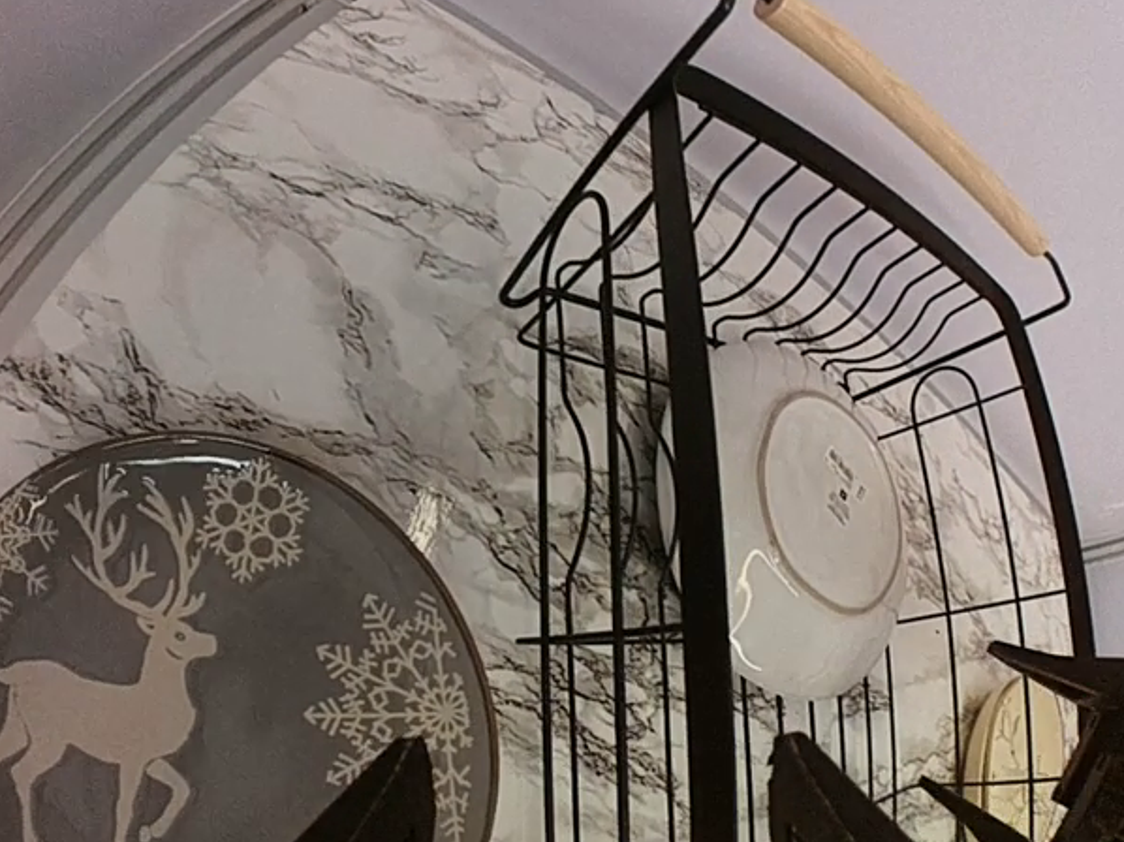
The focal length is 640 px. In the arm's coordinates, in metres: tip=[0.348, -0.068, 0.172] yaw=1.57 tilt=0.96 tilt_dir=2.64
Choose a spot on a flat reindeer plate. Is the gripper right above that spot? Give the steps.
Flat reindeer plate: pixel (170, 671)
Spot straight below the gripper: (369, 713)
Error right in the picture ≈ -0.077 m
Error up in the picture ≈ 0.008 m
Picture right, in the arm's axes = (cos(yaw), sin(yaw)) = (cos(1.57), sin(1.57)) = (0.001, 1.000)
Picture up, in the arm's axes = (-sin(yaw), cos(yaw)) = (-1.000, 0.001)
Move = error right × picture right + error up × picture up = -0.077 × (0.001, 1.000) + 0.008 × (-1.000, 0.001) = (-0.008, -0.077) m
New position = tip + move = (0.348, -0.068) + (-0.008, -0.077) = (0.340, -0.145) m
Length of the move = √((-0.008)² + (-0.077)²) = 0.077 m
Lined up (within 0.02 m)? 0.077 ≥ 0.02, so no
